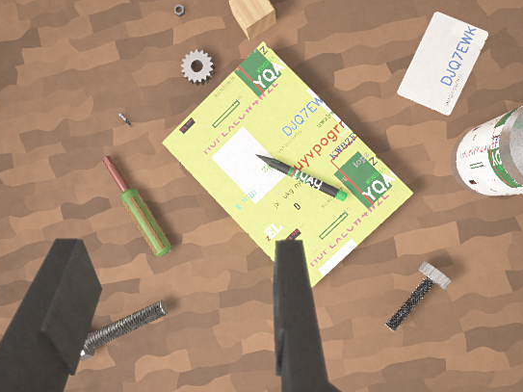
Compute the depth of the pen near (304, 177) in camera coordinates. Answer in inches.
~15.2 in
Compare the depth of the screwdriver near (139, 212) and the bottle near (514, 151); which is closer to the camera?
the bottle
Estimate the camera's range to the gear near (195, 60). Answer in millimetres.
~421 mm
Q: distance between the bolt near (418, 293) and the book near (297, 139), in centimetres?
~18.0 cm
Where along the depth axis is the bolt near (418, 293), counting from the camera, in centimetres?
~38.8 cm
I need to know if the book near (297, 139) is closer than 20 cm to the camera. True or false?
false
